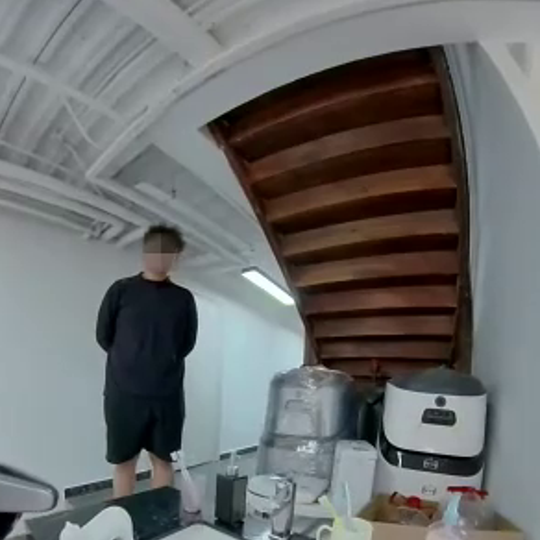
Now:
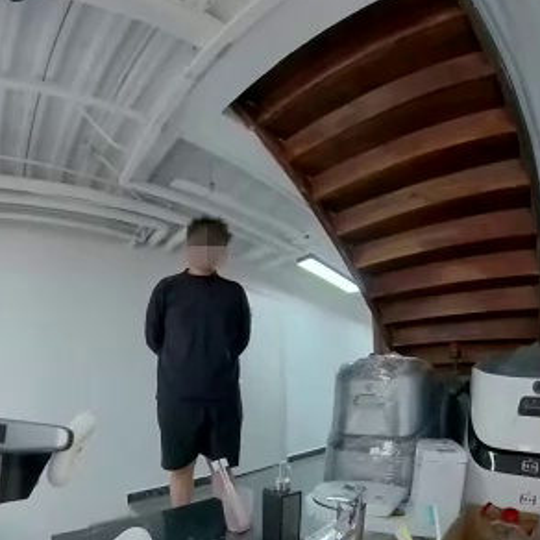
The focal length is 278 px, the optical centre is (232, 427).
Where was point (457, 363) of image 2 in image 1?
[376, 376]
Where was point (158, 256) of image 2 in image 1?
[109, 251]
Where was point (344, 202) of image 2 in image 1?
[293, 227]
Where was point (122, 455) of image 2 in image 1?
[65, 450]
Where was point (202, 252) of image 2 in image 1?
[157, 258]
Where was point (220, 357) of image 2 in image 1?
[167, 359]
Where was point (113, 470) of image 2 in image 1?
[56, 464]
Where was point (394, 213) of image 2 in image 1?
[335, 243]
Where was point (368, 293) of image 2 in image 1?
[304, 309]
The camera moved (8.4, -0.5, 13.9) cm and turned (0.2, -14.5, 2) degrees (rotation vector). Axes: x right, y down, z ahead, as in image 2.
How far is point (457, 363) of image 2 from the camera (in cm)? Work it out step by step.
Same point in image 1: (376, 376)
Lens distortion: too large to triangulate
Depth ≈ 176.4 cm
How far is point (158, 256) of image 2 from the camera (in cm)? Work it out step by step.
Same point in image 1: (109, 251)
Lens distortion: too large to triangulate
Depth ≈ 226.7 cm
